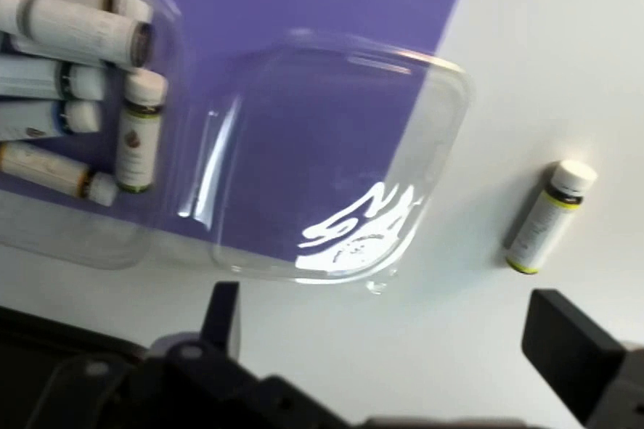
Q1. Estimate the actual length of the small bottle near (559,202).
a. 0.041m
b. 0.083m
c. 0.168m
d. 0.339m
A1. b.

Q2. Is the breadth of the small bottle near (559,202) smaller than 0.06m?
a. Yes
b. No
A2. a.

Q3. please estimate depth for the small bottle near (559,202)
a. 0.337m
b. 0.180m
A3. a.

